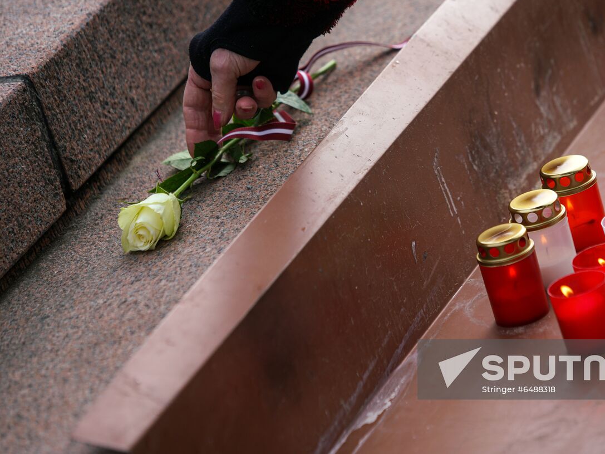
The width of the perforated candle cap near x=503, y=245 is 5 cm.
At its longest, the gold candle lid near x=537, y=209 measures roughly 6 cm.
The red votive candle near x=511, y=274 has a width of 6 cm.
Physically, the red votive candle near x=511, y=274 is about 10 cm in length.
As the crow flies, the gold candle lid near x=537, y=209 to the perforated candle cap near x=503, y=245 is 7 cm.
